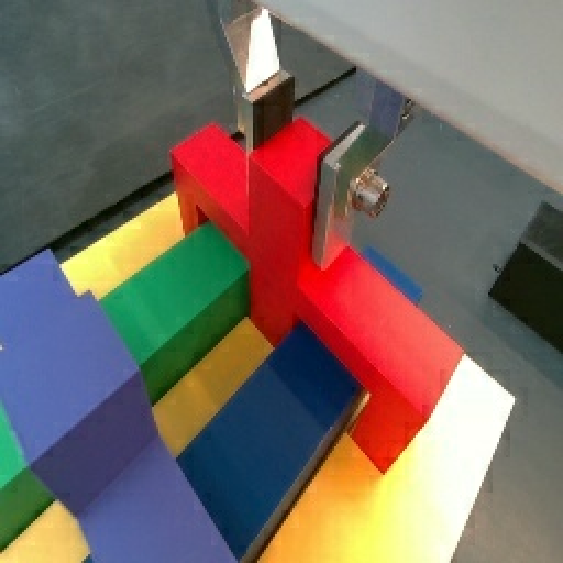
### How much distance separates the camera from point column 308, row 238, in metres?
roughly 0.137 metres

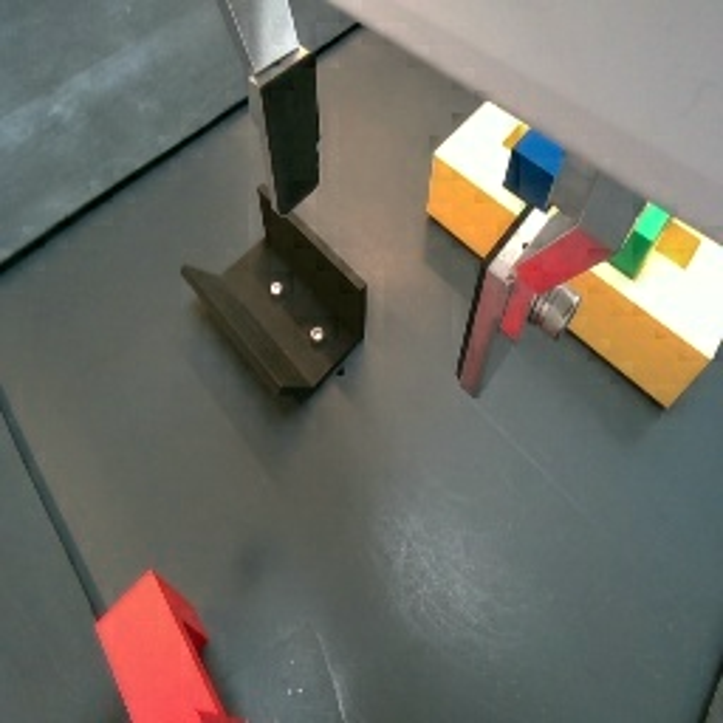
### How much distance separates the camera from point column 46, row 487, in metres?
roughly 0.314 metres

